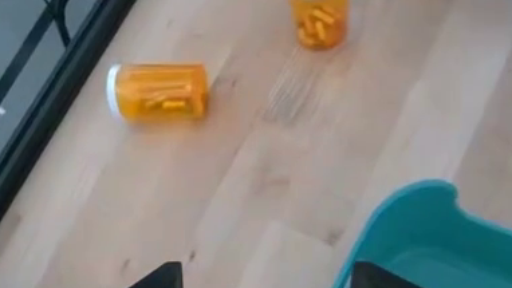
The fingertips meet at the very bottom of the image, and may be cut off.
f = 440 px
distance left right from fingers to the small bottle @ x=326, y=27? right 57 mm
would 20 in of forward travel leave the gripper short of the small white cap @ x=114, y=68 nope
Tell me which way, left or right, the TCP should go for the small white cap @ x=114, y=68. left
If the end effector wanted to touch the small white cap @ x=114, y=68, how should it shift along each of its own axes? left 95 mm, up 43 mm, forward 234 mm
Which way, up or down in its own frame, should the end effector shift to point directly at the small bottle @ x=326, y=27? up
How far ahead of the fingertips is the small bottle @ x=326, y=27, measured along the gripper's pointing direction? 234 mm
